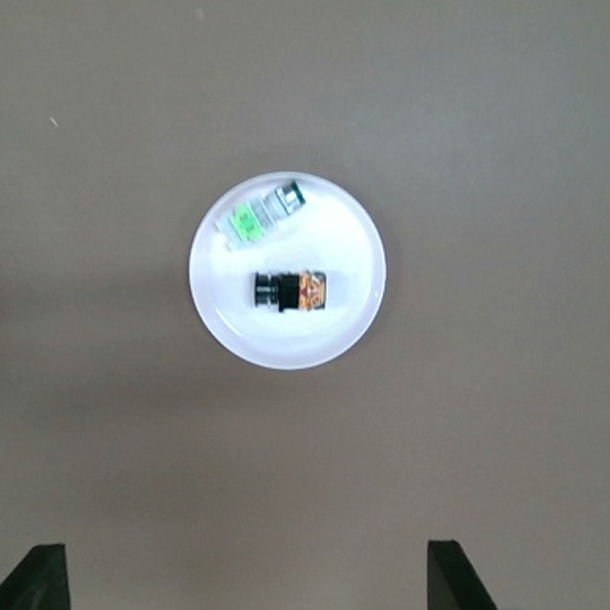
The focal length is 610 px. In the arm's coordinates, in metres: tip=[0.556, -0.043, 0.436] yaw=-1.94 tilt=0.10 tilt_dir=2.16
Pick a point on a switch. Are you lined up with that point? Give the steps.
Switch: pixel (290, 287)
Going straight down, the gripper lands at: (297, 307)
Error right in the picture ≈ -0.007 m
Error up in the picture ≈ 0.018 m
Picture right, in the arm's axes = (cos(yaw), sin(yaw)) = (cos(-1.94), sin(-1.94)) = (-0.361, -0.933)
Picture up, in the arm's axes = (-sin(yaw), cos(yaw)) = (0.933, -0.361)
Move = error right × picture right + error up × picture up = -0.007 × (-0.361, -0.933) + 0.018 × (0.933, -0.361) = (0.019, 0.000) m
Target = tip + move = (0.556, -0.043) + (0.019, 0.000) = (0.575, -0.043) m
Distance to move = √(0.019² + 0.000²) = 0.019 m
Lined up (within 0.02 m)? 0.019 < 0.02, so yes
